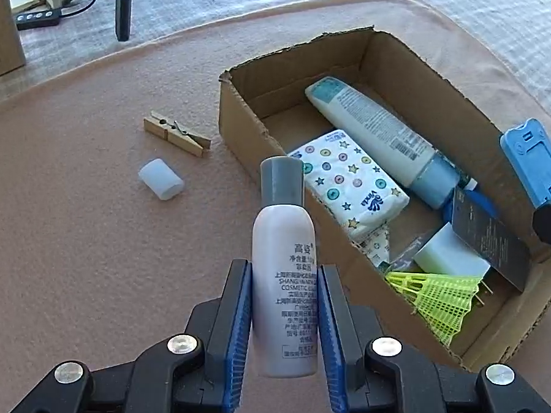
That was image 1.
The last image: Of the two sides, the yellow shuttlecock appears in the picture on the right.
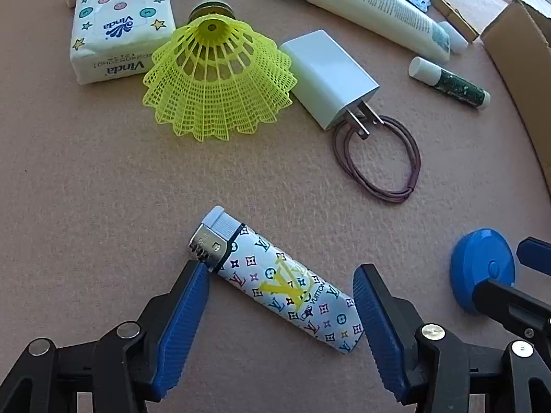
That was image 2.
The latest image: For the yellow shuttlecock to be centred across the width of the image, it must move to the right.
